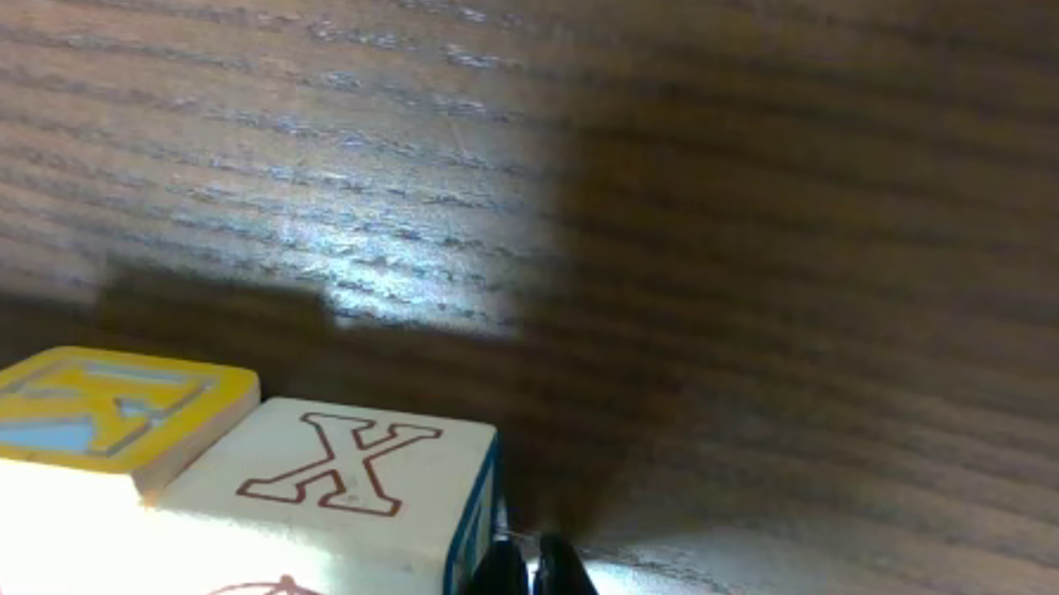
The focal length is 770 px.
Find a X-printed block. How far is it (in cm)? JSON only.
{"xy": [321, 527], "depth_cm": 7.6}
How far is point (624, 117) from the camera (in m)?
0.08
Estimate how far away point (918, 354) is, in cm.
8.7
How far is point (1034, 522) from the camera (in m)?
0.09
